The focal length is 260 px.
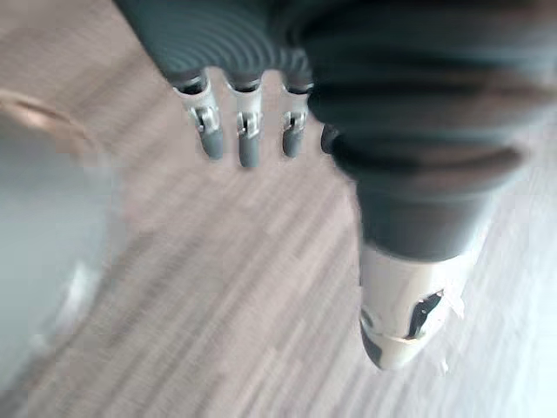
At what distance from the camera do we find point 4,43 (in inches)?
16.78

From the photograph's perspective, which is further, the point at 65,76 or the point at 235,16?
the point at 65,76

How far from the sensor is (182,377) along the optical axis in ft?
1.93

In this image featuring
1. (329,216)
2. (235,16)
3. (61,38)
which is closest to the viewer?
(235,16)

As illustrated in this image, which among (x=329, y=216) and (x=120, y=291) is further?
(x=329, y=216)

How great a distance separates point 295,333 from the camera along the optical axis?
0.76m

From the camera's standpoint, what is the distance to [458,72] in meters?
0.12

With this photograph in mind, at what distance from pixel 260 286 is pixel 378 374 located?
614 millimetres

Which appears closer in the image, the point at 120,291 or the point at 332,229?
the point at 120,291

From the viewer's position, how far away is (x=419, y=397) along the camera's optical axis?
110.3 centimetres

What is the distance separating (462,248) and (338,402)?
0.88m

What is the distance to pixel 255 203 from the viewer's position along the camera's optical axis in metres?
0.69

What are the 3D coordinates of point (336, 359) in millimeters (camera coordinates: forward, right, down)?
(848, 163, 464)

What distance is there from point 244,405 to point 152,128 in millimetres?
695

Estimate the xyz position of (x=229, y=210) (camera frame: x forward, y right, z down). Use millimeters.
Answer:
(650, -138, -11)

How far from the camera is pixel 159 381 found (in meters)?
0.56

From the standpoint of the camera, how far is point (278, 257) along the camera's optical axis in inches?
28.76

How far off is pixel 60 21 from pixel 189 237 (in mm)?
453

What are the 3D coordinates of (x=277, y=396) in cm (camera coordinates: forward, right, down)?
(72.7, -2.3, 50.0)

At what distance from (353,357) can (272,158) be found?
705mm

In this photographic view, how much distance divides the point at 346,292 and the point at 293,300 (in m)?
0.21

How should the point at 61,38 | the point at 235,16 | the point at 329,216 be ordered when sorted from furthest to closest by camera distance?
the point at 329,216
the point at 61,38
the point at 235,16

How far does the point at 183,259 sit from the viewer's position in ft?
1.92
